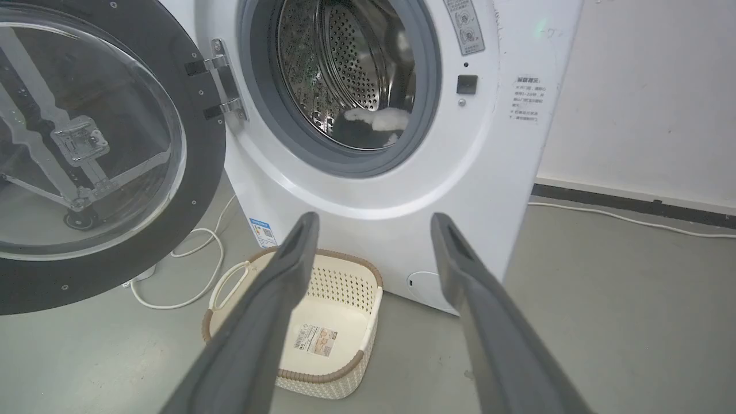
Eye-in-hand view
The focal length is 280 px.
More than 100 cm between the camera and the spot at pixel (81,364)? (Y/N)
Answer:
N
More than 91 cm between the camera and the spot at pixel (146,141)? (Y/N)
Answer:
N
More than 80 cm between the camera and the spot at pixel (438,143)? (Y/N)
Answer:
N
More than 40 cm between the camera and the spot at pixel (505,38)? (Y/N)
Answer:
N
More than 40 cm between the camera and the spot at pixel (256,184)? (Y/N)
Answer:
Y
